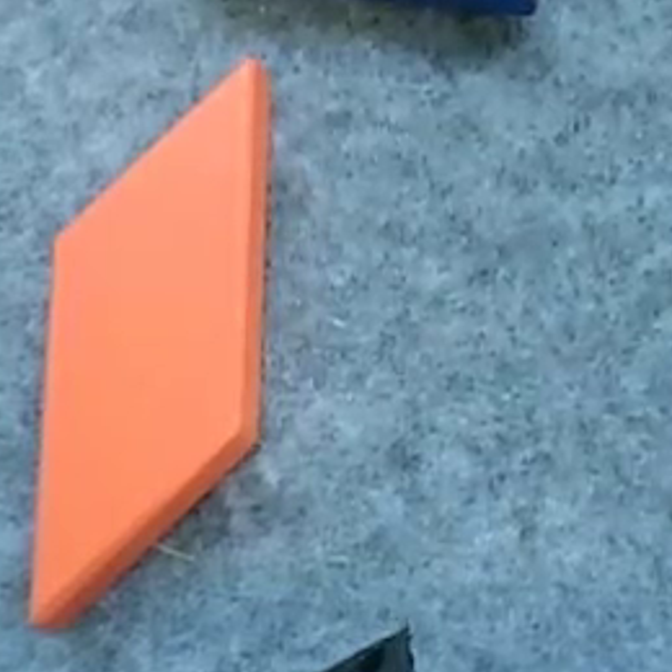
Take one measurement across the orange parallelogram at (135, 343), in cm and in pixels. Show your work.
True span ≈ 2.6 cm
Opposite edges: (47, 338), (261, 352)
Span in pixels = √((261 − 47)² + (352 − 338)²) = 214 px
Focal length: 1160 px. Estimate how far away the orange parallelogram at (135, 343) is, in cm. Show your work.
Depth = focal length × true span ÷ span in pixels = 1160 × 2.6 ÷ 214 = 14.1 cm
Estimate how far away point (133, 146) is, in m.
0.153
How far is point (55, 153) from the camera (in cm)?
15.5
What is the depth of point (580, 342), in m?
0.142
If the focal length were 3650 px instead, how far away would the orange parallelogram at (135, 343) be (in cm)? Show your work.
Depth = focal length × true span ÷ span in pixels = 3650 × 2.6 ÷ 214 = 44.3 cm
